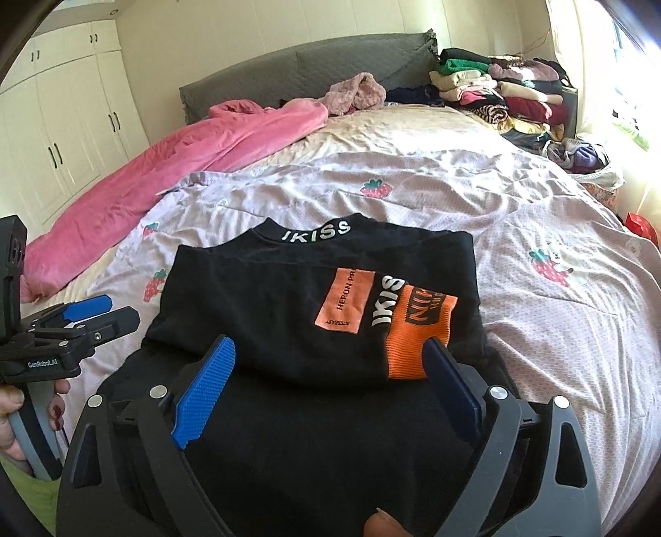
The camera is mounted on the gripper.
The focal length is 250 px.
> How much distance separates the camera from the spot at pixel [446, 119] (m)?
The spot at pixel [446, 119] appears at a camera distance of 0.892 meters.
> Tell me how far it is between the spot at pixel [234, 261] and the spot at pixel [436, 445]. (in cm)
From the spot at pixel [234, 261] to the spot at pixel [436, 445] it is 28.6 centimeters.
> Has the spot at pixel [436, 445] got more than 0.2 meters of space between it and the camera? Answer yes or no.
No.
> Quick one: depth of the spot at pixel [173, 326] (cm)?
The z-distance from the camera to the spot at pixel [173, 326] is 23.2 centimeters.
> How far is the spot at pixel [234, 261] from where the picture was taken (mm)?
From the lens, the spot at pixel [234, 261] is about 301 millimeters away.
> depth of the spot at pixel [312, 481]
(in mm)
The range from the camera to the spot at pixel [312, 481] is 122 millimeters.
